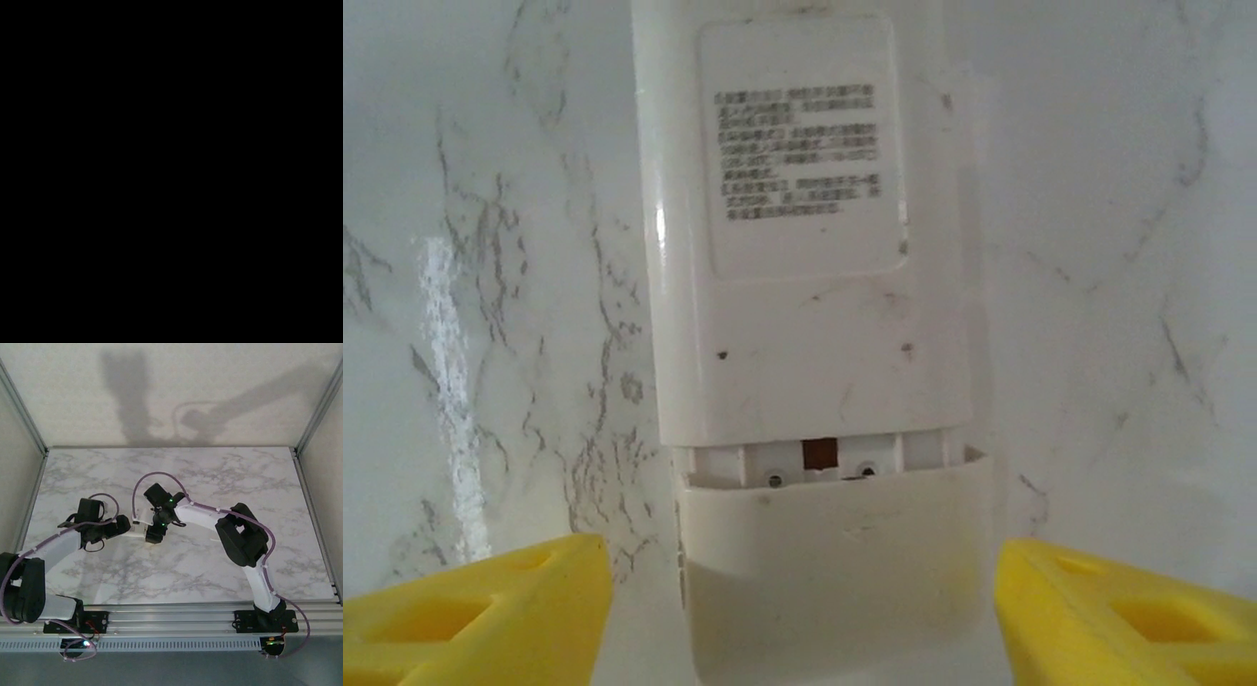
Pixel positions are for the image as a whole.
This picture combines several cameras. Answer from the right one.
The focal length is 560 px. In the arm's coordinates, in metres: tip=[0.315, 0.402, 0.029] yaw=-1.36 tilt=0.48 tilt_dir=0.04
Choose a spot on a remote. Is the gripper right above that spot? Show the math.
Remote: at (800, 285)
Spot straight below the gripper: (802, 565)
Error right in the picture ~ -0.001 m
Error up in the picture ~ 0.046 m
Picture right, in the arm's axes = (cos(yaw), sin(yaw)) = (cos(-1.36), sin(-1.36)) = (0.209, -0.978)
Picture up, in the arm's axes = (-sin(yaw), cos(yaw)) = (0.978, 0.209)
Move = error right * picture right + error up * picture up = -0.001 * (0.209, -0.978) + 0.046 * (0.978, 0.209) = (0.045, 0.011) m
Target = tip + move = (0.315, 0.402) + (0.045, 0.011) = (0.360, 0.413) m
Distance to move = sqrt(0.045**2 + 0.011**2) = 0.046 m
Lined up (within 0.02 m)? 0.046 >= 0.02, so no
